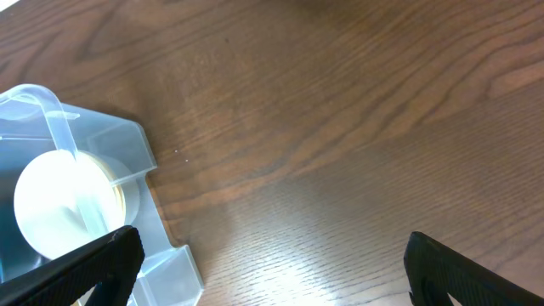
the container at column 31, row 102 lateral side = left
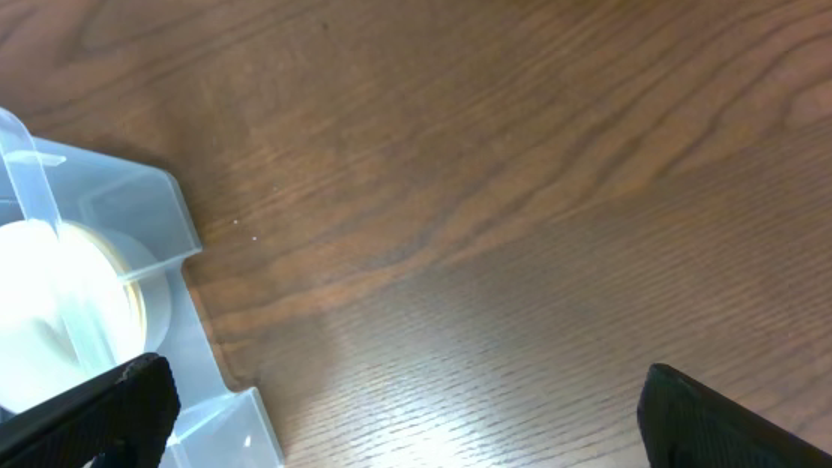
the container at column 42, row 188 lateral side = left
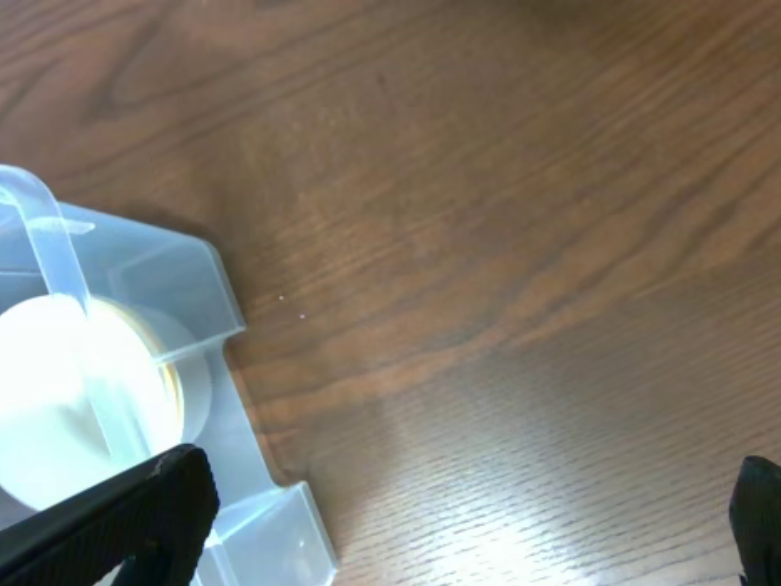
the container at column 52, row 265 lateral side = left
